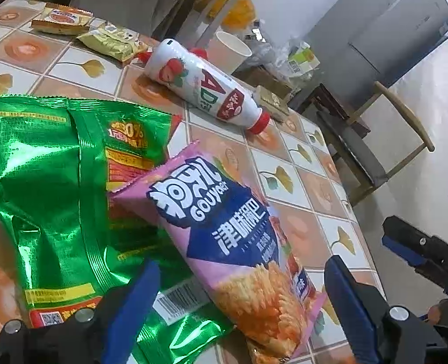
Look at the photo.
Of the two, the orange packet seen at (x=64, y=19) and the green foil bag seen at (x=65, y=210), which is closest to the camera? the green foil bag
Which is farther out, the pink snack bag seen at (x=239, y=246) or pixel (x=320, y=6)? pixel (x=320, y=6)
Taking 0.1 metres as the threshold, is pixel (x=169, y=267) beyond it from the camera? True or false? true
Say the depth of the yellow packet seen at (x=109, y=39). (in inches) roughly 13.6 inches
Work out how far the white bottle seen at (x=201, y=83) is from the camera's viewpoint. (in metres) roughly 0.354 metres
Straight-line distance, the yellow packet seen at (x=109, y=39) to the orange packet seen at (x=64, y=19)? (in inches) roughly 3.6 inches
